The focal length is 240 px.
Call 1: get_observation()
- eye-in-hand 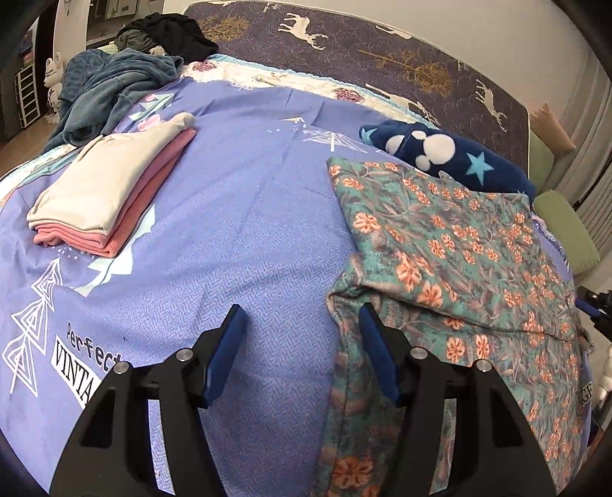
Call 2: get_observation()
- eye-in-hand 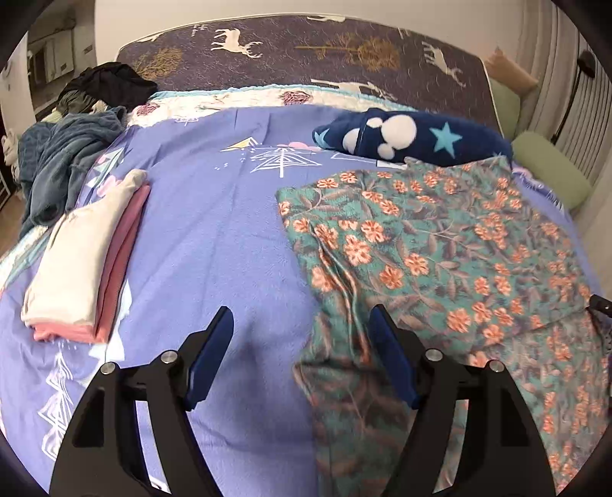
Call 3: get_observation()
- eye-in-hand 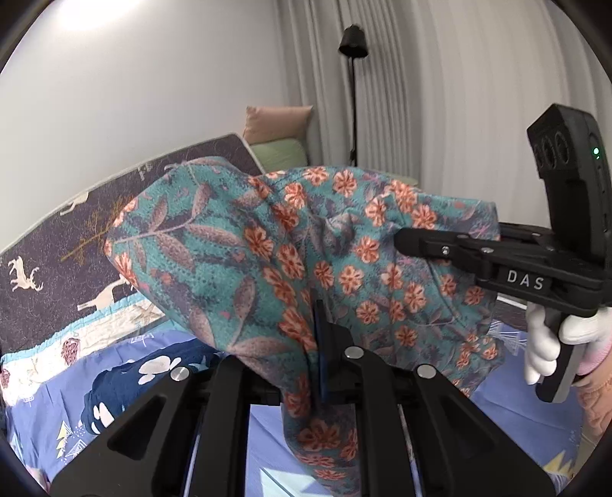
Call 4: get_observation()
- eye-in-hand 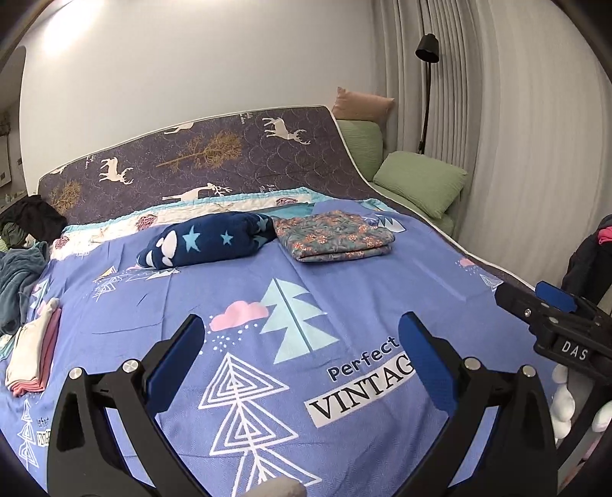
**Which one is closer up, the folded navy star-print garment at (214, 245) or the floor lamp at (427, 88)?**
Looks like the folded navy star-print garment.

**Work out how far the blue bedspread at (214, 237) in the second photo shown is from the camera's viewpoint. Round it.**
The depth is 20 cm.

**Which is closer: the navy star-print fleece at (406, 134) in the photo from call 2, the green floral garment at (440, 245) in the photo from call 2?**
Should be the green floral garment.

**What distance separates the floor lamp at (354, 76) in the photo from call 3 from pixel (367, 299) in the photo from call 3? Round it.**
My estimate is 120 cm.

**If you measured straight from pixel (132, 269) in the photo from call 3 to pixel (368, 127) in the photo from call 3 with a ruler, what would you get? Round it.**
That's roughly 120 cm.

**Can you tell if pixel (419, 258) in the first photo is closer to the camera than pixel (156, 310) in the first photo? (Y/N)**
N

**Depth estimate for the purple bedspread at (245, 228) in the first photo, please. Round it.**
17 cm or so.

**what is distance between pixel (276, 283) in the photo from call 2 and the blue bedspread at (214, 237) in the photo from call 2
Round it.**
I'd say 8 cm.

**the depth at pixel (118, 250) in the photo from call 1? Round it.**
19 cm.

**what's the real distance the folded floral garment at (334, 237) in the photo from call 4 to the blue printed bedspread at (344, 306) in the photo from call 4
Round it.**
Around 18 cm.

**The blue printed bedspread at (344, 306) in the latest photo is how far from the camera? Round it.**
33 cm.

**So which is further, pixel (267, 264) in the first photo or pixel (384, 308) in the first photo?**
Pixel (267, 264) in the first photo sits farther back.

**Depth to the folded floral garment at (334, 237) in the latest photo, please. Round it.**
47 cm from the camera.

